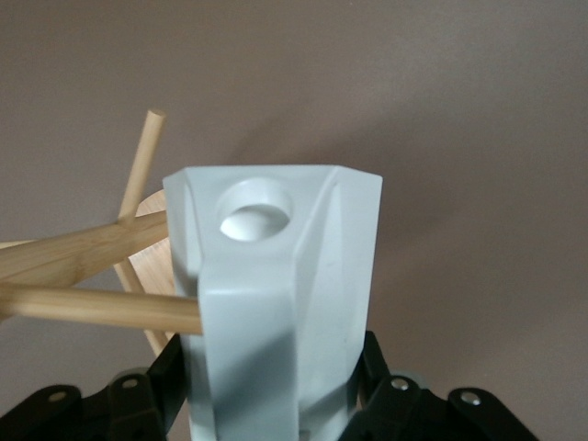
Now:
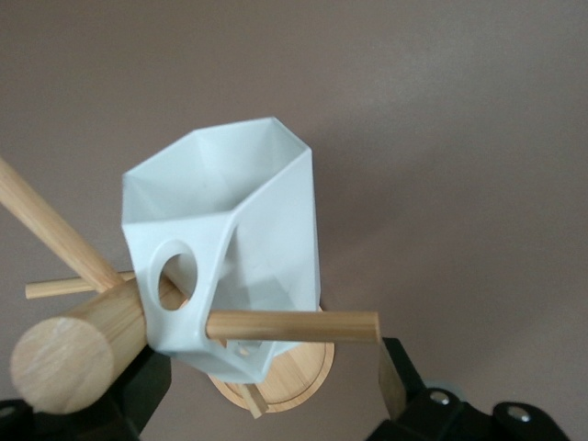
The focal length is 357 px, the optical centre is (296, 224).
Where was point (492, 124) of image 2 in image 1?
[478, 91]
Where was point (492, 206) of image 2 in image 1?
[473, 180]
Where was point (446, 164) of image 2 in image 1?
[426, 134]
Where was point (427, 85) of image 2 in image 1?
[408, 47]
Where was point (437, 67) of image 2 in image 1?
[421, 26]
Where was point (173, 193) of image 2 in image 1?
moved
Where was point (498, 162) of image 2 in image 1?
[482, 132]
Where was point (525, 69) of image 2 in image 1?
[517, 31]
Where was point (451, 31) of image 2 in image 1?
out of view
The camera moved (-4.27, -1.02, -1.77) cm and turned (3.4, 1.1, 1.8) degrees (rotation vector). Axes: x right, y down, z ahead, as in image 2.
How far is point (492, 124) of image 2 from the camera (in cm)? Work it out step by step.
In image 1: (478, 91)
Lens distortion: small
With the camera's turn undone = (478, 91) rotated by (-3.4, -1.1, -1.8) degrees = (462, 110)
Disparity in x = 462 - 492 = -30 px
Pixels from centre = 462 - 296 = 166 px
Depth = (focal length * move right - pixels from centre * move ahead) / disparity = (357 * (-4.27) - 166 * (-1.77)) / (-30) = (-1524.39 - (-293.82)) / (-30) = -1230.57 / (-30) = 41.0 cm
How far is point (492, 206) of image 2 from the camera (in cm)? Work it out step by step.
In image 1: (473, 180)
Lens distortion: small
With the camera's turn undone = (473, 180) rotated by (-3.4, -1.1, -1.8) degrees = (462, 196)
Disparity in x = 462 - 492 = -30 px
Pixels from centre = 462 - 296 = 166 px
Depth = (focal length * move right - pixels from centre * move ahead) / disparity = (357 * (-4.27) - 166 * (-1.77)) / (-30) = (-1524.39 - (-293.82)) / (-30) = -1230.57 / (-30) = 41.0 cm
